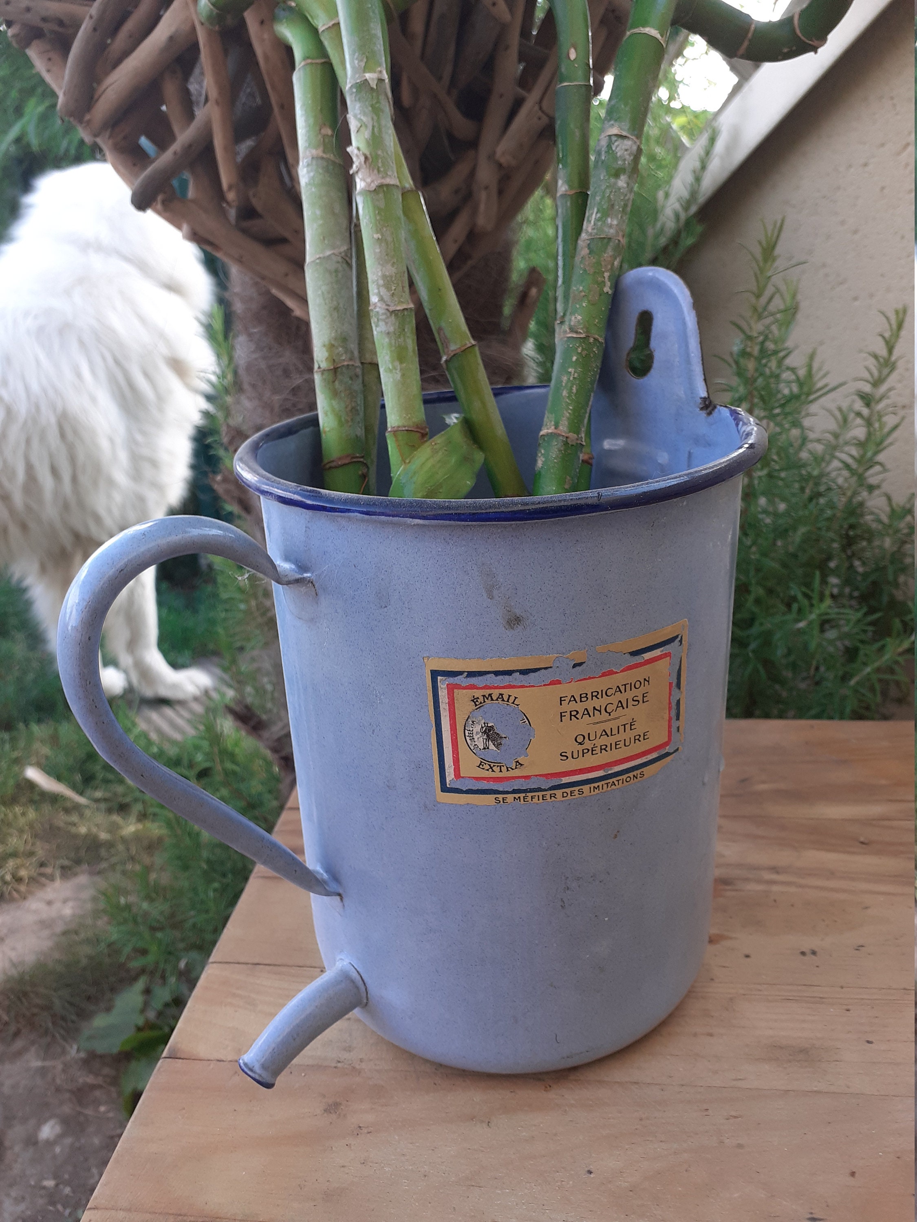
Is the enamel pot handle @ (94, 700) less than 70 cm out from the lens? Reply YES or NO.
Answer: YES
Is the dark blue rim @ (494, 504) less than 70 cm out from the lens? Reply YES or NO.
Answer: YES
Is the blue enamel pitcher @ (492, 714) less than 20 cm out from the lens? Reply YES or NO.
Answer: NO
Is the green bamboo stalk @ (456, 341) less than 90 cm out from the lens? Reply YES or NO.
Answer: YES
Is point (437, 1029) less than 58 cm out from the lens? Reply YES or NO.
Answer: YES
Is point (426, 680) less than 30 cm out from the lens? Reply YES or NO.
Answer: NO
